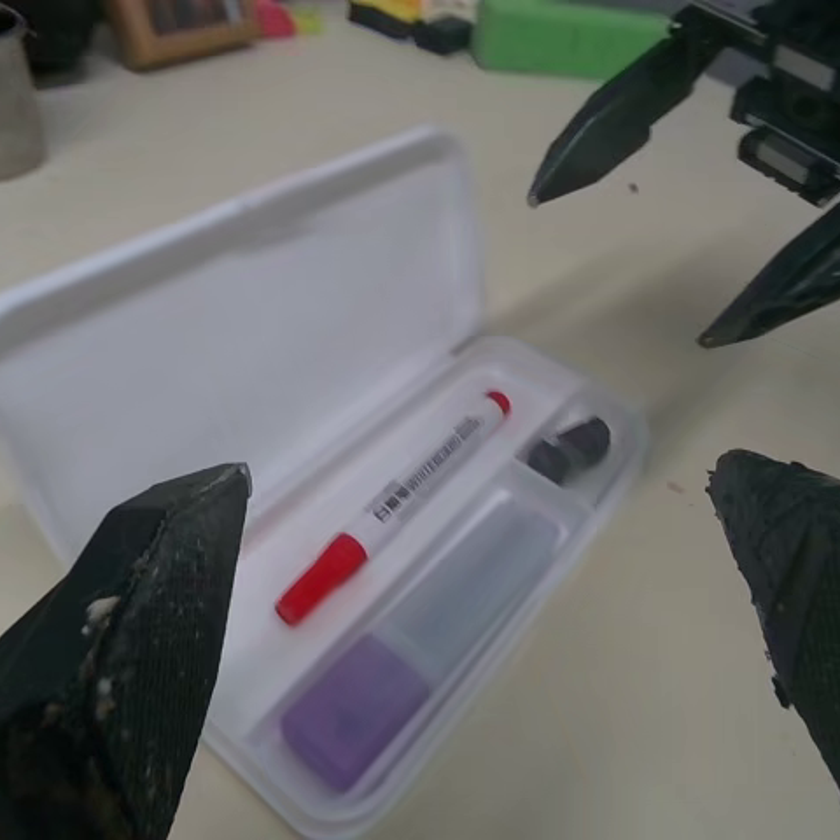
Moving a pointer rightward across the image, is the lid reached after the red marker near (377,525)?
Answer: no
Which direction, left or right, would the red marker near (377,525) need to go to end up on the other side of the lid as seen by the camera?
Answer: left
Suppose the gripper picks items starting from the bottom of the frame and working up. Which of the purple marker near (349,716) or the lid does it pick first?
Answer: the purple marker
If this image were projected onto a see-through screen, is the case near (291,331) on the left or right for viewers behind the screen?
Answer: right
Tearing strips off a print of this image starting at its top, which of the lid or the red marker near (377,525) is torn away first?
Answer: the lid
